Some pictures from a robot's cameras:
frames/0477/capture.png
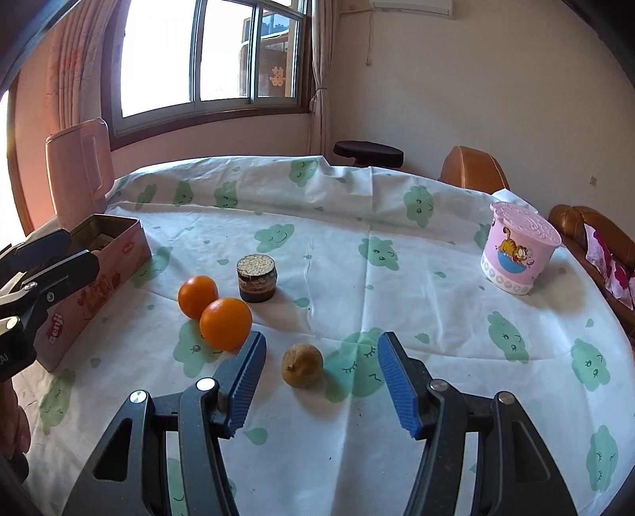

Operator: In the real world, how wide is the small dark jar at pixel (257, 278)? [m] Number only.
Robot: 0.03
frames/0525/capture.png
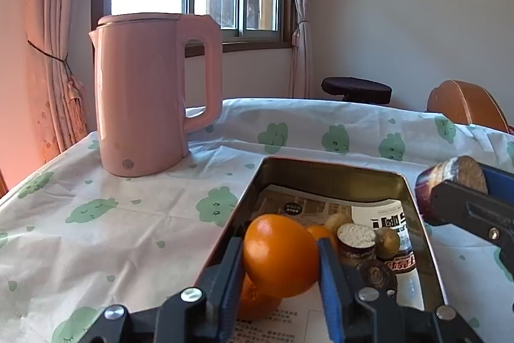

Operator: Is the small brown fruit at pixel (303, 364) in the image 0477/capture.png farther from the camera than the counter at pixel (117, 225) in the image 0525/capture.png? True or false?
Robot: False.
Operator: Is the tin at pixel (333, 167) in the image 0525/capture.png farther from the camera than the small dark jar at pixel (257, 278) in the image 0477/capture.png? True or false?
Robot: True.
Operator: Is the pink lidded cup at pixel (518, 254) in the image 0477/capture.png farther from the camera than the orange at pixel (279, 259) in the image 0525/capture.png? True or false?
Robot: True.
